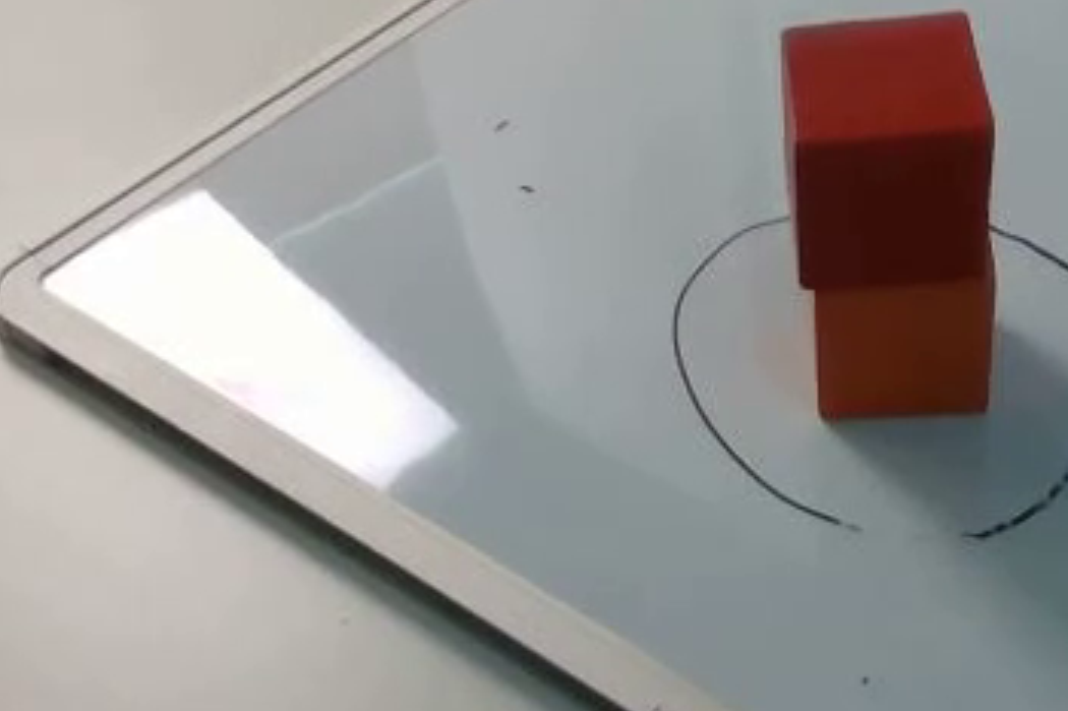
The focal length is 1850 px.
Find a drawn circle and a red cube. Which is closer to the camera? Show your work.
Drawn circle: at (926, 474), depth ≈ 51.8 cm
Red cube: at (892, 129), depth ≈ 45.8 cm
Compare the depths: 45.8 < 51.8
Answer: red cube
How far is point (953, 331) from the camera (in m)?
0.51
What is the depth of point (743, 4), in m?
0.68
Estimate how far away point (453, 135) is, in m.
0.64
